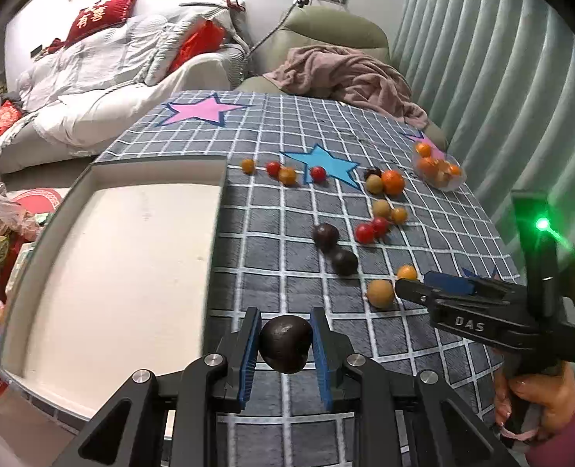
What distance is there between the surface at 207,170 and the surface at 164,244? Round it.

0.12 m

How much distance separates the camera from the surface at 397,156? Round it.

0.45 m

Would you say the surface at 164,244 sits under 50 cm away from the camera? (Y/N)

Y

